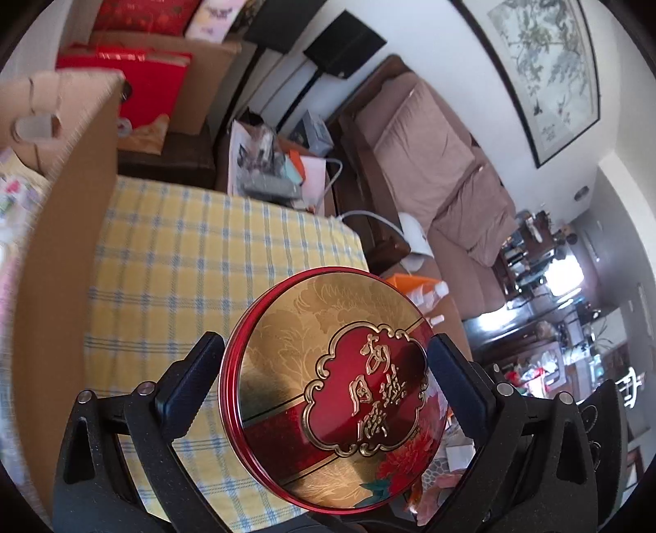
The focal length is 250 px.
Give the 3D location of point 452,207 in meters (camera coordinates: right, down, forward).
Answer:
(0.709, -0.315, 1.265)

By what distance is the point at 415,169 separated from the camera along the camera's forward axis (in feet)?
2.987

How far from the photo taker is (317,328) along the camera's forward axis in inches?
3.89

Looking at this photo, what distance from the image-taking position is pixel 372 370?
0.101 meters

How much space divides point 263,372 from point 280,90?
102.4 centimetres

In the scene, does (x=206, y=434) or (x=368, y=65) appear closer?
(x=206, y=434)

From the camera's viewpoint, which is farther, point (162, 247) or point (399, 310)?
point (162, 247)

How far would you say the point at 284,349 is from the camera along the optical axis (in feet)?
0.289

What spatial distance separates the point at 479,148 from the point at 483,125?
0.583 ft

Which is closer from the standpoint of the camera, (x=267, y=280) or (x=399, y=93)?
(x=267, y=280)

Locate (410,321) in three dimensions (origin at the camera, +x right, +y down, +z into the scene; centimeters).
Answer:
(4.4, 3.0, 12.5)

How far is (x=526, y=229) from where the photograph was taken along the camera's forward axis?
219.3 centimetres

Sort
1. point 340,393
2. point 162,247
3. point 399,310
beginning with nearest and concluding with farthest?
point 340,393 < point 399,310 < point 162,247

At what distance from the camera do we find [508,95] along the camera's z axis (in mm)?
913

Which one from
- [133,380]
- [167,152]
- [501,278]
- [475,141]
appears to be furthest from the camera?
[501,278]

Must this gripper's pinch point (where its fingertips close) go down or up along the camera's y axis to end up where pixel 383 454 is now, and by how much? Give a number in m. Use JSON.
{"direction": "down", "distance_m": 0.047}

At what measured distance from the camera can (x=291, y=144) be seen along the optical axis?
0.734m

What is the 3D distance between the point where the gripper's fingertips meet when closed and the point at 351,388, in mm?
42

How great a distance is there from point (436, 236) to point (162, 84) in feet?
4.498

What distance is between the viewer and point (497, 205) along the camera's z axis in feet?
4.566

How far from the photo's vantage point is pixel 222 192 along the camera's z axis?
533 millimetres

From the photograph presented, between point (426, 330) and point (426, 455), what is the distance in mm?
69

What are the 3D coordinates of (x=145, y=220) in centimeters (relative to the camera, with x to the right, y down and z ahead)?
(-20.5, -5.0, 23.2)

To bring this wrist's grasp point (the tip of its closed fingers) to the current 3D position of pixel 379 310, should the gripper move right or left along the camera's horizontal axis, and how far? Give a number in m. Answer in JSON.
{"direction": "right", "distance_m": 0.026}

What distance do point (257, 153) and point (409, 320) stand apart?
1.993 feet

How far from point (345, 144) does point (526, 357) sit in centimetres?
209.4

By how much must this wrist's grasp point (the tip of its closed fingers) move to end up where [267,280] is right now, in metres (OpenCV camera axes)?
(-0.071, -0.015, 0.174)
